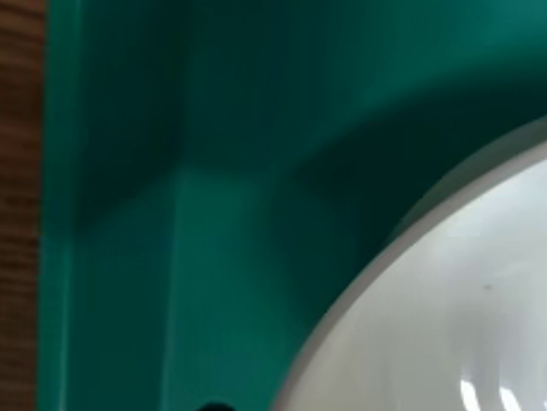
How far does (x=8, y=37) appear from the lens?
132 millimetres

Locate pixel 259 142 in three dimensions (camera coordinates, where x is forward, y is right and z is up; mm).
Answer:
(132, -2, 11)

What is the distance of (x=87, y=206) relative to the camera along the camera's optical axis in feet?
0.421

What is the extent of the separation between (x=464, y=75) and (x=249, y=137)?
3.7 cm

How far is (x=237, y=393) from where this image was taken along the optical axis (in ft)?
0.489

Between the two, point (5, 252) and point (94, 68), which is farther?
point (5, 252)

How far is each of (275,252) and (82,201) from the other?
0.032 m

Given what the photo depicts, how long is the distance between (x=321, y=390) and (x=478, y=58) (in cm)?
5.9

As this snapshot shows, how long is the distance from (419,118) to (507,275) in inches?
1.22

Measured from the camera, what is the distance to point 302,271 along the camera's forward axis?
0.456 feet

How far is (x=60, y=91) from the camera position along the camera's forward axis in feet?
0.401

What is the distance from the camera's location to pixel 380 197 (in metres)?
0.132

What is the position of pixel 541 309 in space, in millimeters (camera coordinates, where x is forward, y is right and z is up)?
(129, 46, -18)

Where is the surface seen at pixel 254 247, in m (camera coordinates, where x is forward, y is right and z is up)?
(0.139, -0.003, -0.007)

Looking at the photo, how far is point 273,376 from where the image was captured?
14.7 cm

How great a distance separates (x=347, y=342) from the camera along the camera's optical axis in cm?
13.0

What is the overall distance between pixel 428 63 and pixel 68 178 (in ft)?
0.191

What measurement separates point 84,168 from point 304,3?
0.042 m

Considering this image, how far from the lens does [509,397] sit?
13.6cm
